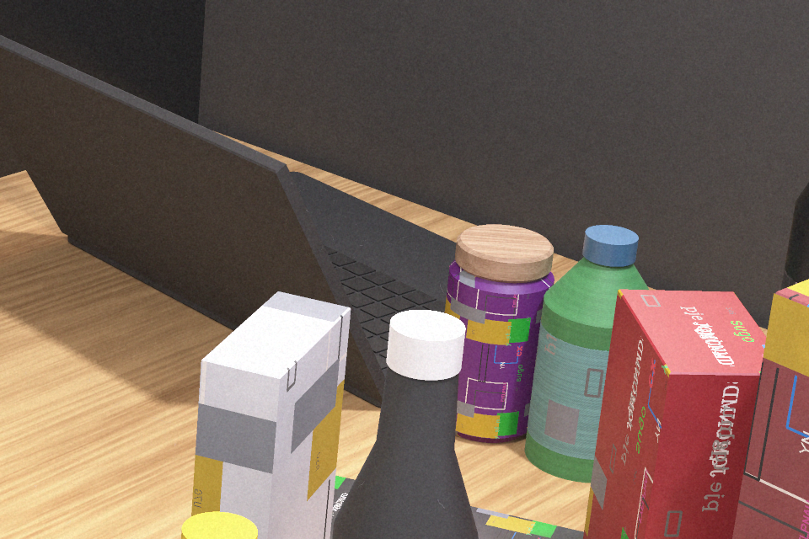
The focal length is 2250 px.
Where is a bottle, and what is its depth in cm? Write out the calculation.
Location: (578, 354)
Opposite edges: (543, 470), (616, 225)
Apparent size = √((616 - 543)² + (470 - 225)²) = 256 px
True size ≈ 14.7 cm
Depth = focal length · true size / apparent size = 2250 · 14.7 / 256 = 129.2 cm
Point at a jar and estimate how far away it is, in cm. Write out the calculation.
Location: (497, 326)
Opposite edges: (483, 441), (507, 225)
Apparent size = √((507 - 483)² + (441 - 225)²) = 217 px
True size ≈ 12.6 cm
Depth = focal length · true size / apparent size = 2250 · 12.6 / 217 = 130.6 cm
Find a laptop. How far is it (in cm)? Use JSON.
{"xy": [212, 212], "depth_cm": 131.3}
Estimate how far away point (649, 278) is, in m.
1.576
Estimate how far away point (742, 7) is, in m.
1.476
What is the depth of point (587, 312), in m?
1.249
